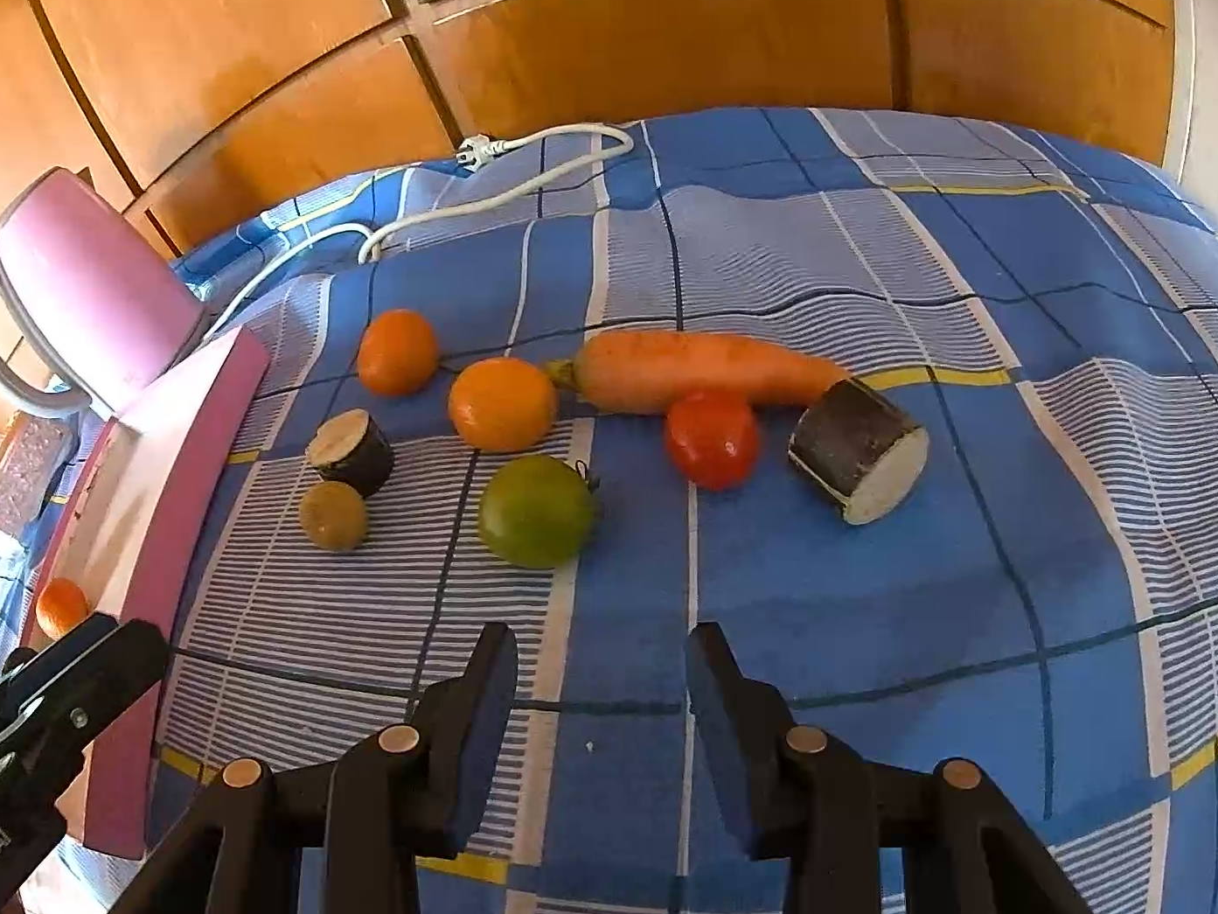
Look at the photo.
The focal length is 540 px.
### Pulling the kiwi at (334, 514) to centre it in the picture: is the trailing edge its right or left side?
left

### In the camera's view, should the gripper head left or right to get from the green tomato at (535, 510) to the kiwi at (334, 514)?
left

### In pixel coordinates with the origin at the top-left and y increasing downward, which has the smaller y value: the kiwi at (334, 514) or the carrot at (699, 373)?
the carrot

